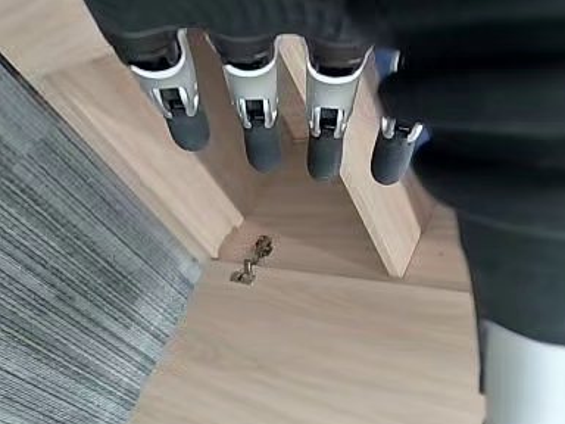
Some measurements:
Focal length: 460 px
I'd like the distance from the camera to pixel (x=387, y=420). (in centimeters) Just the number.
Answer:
53.1
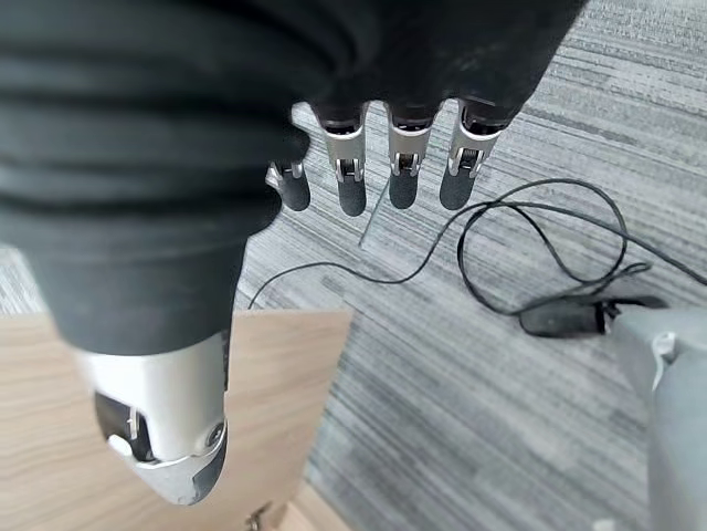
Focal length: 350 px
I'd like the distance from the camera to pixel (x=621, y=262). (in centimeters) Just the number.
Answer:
53.2
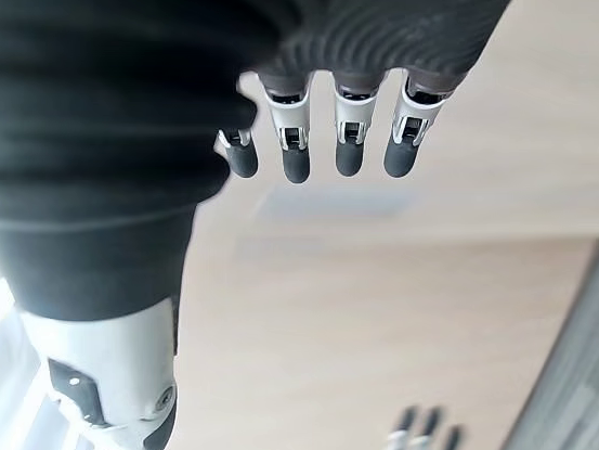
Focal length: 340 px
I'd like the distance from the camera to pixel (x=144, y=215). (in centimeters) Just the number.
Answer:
5.3
